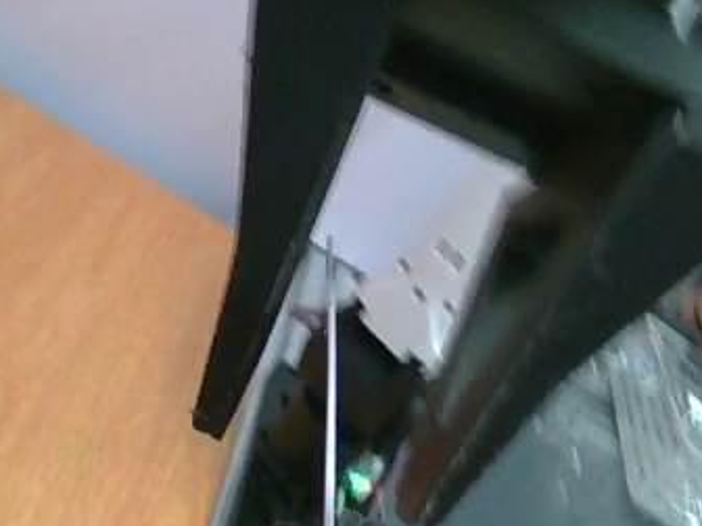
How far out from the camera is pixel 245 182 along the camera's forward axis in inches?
4.65

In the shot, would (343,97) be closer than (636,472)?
Yes

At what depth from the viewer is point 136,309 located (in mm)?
606

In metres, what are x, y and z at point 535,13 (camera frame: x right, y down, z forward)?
(0.024, -0.033, 0.109)

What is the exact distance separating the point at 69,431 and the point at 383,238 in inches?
16.51

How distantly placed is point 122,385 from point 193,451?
0.214 ft

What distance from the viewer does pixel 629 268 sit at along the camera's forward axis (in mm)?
120

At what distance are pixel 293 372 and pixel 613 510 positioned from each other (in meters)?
0.363

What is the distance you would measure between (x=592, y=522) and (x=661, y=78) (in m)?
0.709

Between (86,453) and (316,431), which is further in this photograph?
(316,431)

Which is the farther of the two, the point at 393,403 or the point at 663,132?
the point at 393,403

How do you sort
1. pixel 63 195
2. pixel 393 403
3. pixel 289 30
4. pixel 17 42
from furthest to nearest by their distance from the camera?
pixel 17 42 → pixel 63 195 → pixel 393 403 → pixel 289 30

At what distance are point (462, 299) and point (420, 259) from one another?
33 mm

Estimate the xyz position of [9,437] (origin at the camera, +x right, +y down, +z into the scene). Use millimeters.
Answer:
(-195, 99, 455)

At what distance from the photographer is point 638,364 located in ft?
2.960

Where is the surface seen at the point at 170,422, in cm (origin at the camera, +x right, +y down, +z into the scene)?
(-12.0, 10.6, 53.7)

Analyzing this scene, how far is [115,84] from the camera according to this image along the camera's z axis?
0.743 meters

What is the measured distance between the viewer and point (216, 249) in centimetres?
72.9

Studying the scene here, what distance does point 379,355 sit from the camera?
1.560 ft

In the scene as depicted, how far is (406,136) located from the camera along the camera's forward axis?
772 mm

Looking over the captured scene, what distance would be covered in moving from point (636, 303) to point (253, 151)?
60mm

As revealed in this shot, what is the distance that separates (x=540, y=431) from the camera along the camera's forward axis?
81.5 centimetres

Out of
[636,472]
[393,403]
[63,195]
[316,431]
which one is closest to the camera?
[393,403]
